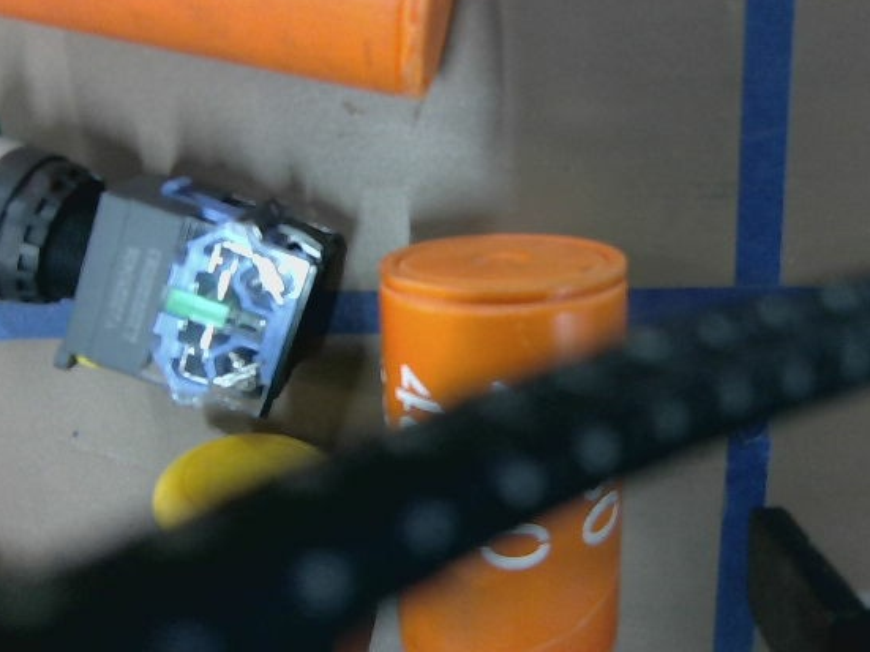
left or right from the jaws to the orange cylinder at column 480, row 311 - left
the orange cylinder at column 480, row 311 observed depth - 11.8 centimeters
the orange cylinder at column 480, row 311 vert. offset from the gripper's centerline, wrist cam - up by 5.6 centimeters
